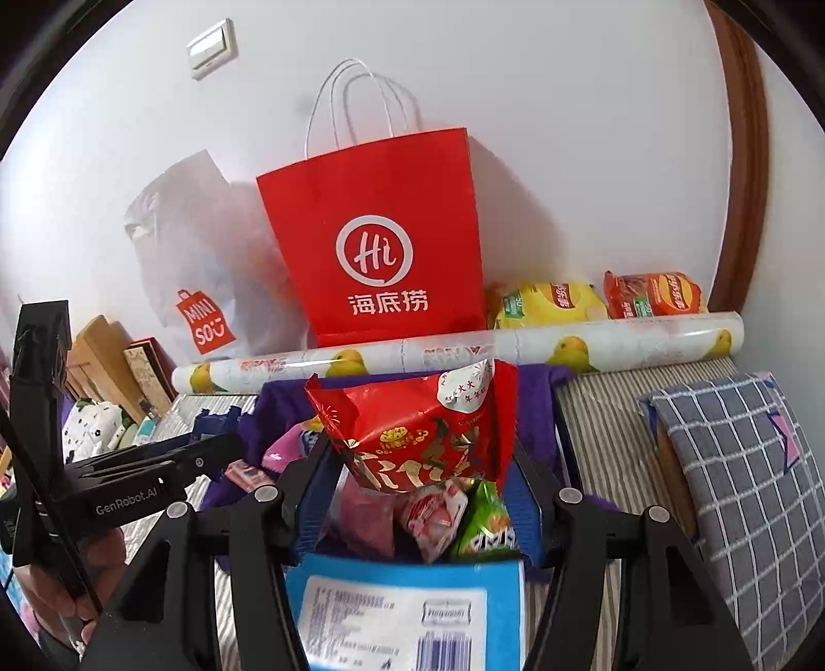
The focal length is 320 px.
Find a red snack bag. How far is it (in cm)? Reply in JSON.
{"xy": [654, 294], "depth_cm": 36.1}
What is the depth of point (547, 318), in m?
0.37
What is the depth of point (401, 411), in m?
0.09
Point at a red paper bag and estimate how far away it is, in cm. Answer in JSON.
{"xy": [376, 224], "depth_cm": 30.4}
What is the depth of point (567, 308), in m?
0.38
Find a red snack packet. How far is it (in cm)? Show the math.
Pixel: (411, 434)
Edges: (327, 432), (515, 421)
Apparent size = √((515 − 327)² + (432 − 421)²) = 188 px
True size ≈ 5.6 cm
Depth = focal length × true size / apparent size = 320 × 5.6 / 188 = 9.5 cm
